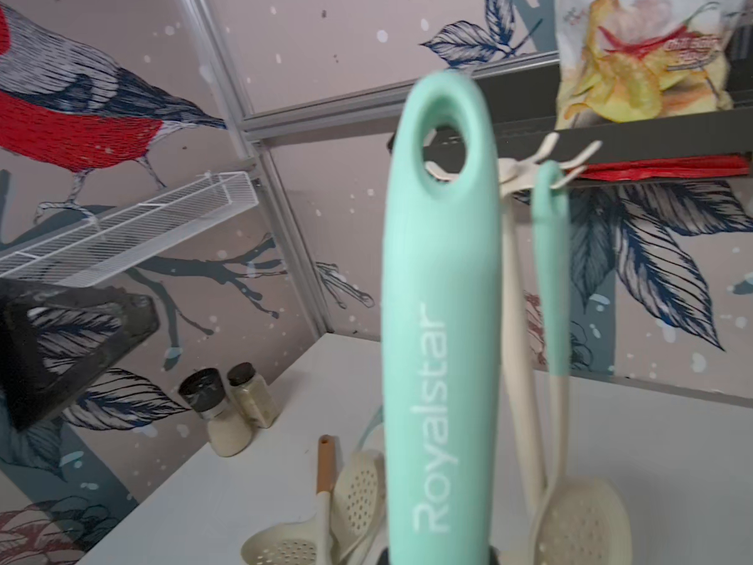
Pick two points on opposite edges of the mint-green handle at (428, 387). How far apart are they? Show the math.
Real size: about 1.8 cm
Edges: (383, 387), (497, 389)
Size in pixels = sqrt((497 - 383)^2 + (389 - 387)^2) = 114 px
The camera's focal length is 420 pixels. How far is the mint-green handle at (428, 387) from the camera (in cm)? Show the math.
Distance from the camera = focal length * real size / size in pixels = 420 * 1.8 / 114 = 6.6 cm
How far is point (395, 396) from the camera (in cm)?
6.7
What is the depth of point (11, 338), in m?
0.187
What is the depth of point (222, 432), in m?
0.679
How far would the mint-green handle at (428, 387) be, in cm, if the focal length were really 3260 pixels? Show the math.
Distance from the camera = focal length * real size / size in pixels = 3260 * 1.8 / 114 = 51.5 cm
